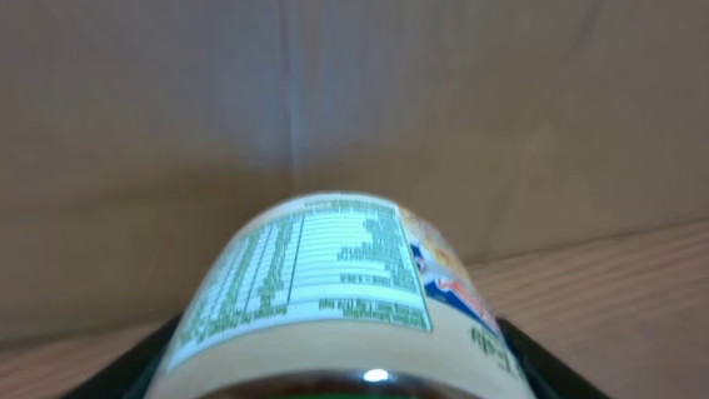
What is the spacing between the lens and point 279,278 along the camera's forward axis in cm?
7.3

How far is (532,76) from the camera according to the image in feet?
0.71

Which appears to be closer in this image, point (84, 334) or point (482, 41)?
point (482, 41)

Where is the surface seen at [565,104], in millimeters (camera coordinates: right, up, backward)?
(122, 55, -237)

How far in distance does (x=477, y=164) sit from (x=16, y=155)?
0.24 m

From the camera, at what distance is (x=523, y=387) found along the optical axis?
67 millimetres

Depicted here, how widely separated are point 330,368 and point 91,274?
251 millimetres

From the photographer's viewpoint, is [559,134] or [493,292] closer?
[559,134]

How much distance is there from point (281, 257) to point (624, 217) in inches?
13.94

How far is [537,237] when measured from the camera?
1.089 feet

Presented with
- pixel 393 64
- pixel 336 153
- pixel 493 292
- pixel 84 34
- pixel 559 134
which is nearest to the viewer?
pixel 84 34

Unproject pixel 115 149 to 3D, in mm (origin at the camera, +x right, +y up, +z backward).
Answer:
(-115, 24, -190)

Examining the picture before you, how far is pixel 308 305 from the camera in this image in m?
0.07

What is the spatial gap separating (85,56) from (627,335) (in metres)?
0.36

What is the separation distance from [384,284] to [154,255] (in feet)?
0.72

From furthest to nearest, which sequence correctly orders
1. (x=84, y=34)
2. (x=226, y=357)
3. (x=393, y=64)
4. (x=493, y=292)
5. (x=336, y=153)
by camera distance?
(x=493, y=292)
(x=336, y=153)
(x=393, y=64)
(x=84, y=34)
(x=226, y=357)

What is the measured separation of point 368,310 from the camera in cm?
6.6

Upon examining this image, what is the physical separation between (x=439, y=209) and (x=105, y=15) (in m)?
0.21

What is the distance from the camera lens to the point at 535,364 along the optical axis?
0.238 ft

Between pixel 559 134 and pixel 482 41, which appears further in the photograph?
pixel 559 134

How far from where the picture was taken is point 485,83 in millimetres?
212

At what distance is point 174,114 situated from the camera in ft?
0.61

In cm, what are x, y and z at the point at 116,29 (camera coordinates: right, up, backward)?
(-9.3, 6.6, -15.3)
